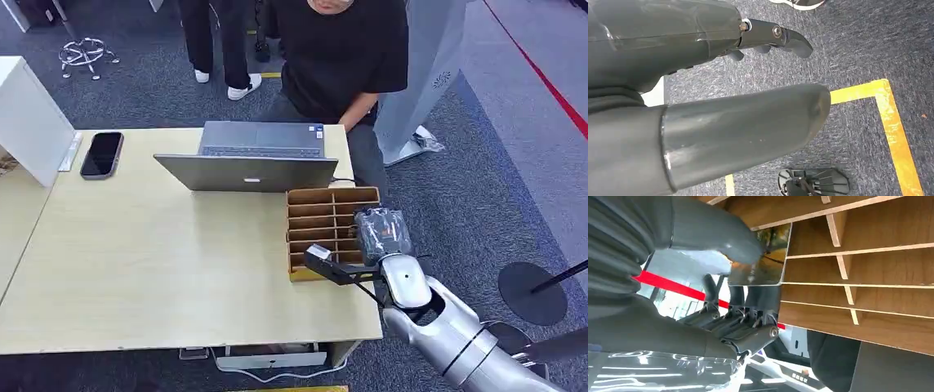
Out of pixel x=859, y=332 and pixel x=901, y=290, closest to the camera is pixel x=901, y=290.
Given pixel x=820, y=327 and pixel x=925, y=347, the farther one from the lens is pixel x=820, y=327.
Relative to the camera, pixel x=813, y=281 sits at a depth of 11.1 centimetres.
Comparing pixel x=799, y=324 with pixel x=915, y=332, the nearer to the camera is pixel x=915, y=332.
